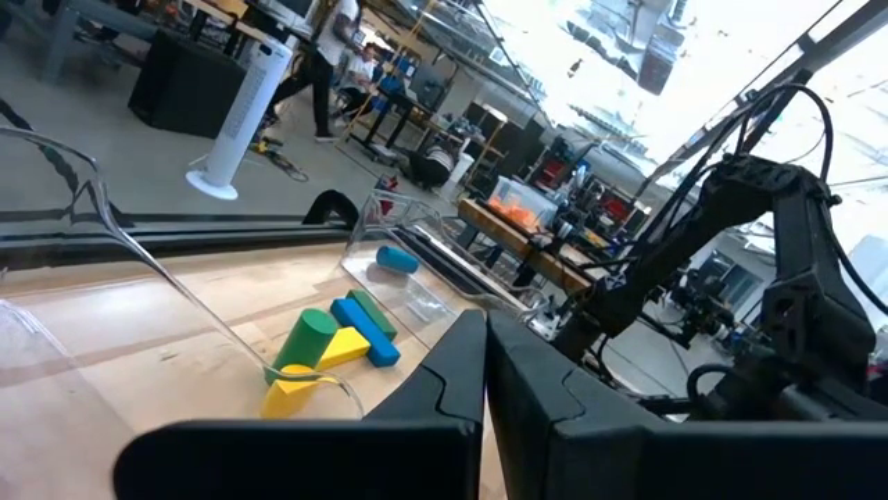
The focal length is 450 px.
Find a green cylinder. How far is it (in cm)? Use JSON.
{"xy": [312, 332], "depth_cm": 32.2}
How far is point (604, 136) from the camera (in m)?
4.34
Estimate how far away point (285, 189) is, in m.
3.40
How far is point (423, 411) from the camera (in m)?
0.06
